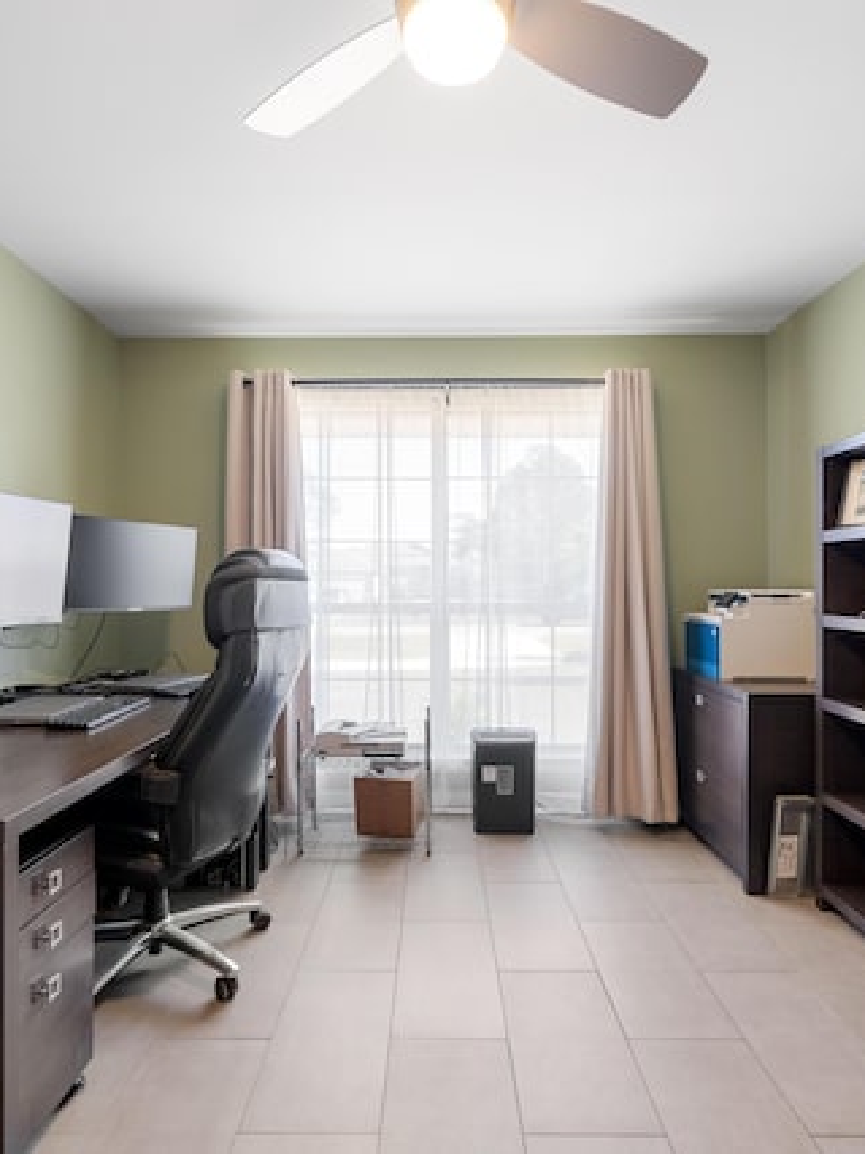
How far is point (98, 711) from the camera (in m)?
2.299
